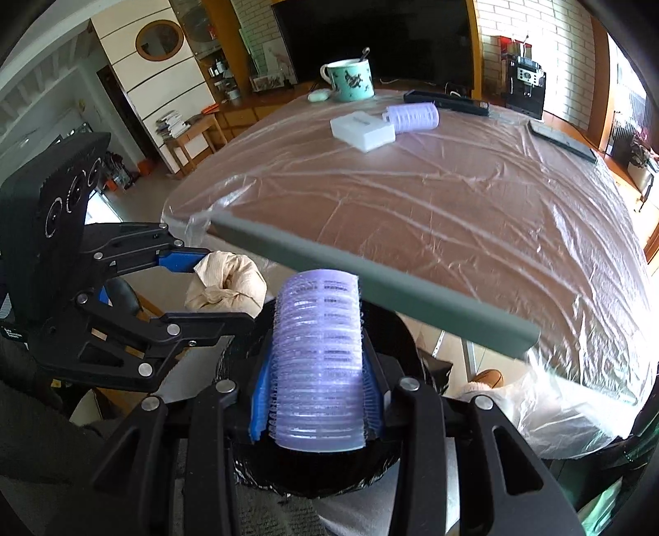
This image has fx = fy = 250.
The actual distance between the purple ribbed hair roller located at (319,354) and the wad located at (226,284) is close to 9.4 centimeters.
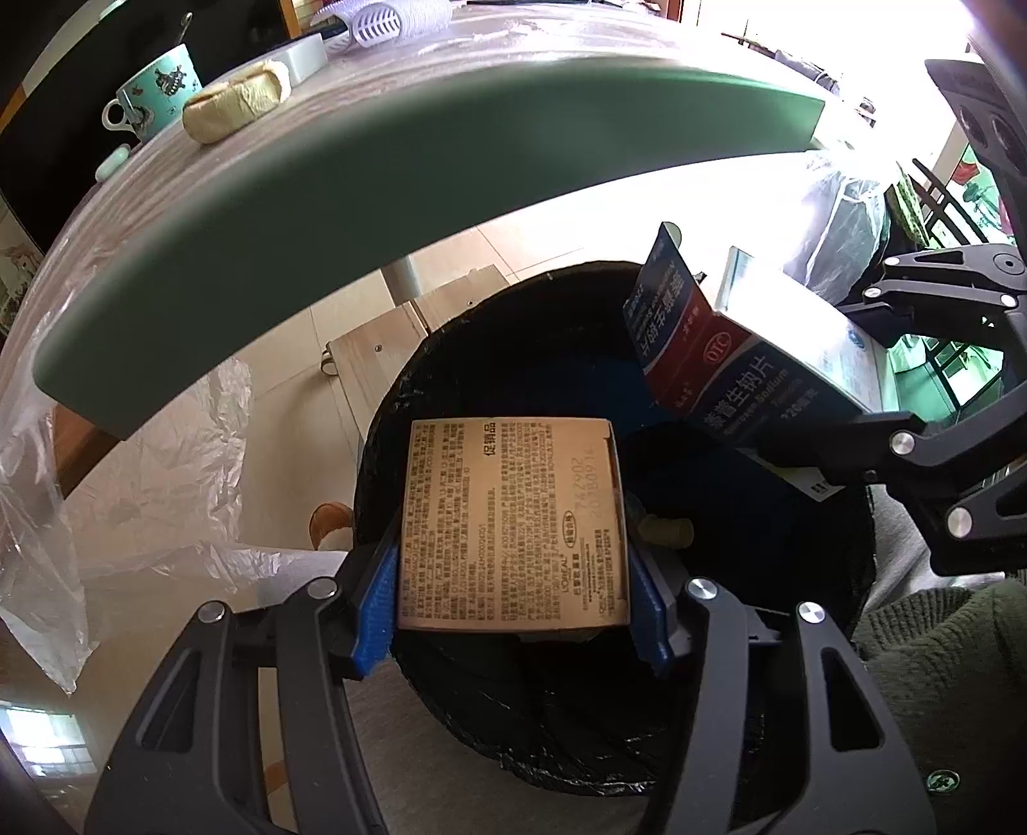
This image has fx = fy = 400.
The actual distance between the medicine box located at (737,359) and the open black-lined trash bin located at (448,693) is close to 14.6 centimeters.
